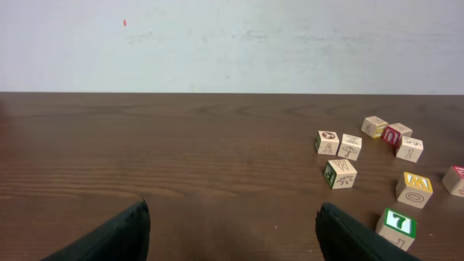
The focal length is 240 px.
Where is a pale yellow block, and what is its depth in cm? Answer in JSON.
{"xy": [415, 191], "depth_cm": 30.2}
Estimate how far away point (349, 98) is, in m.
0.605
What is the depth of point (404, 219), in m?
0.255
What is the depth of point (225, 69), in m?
0.578
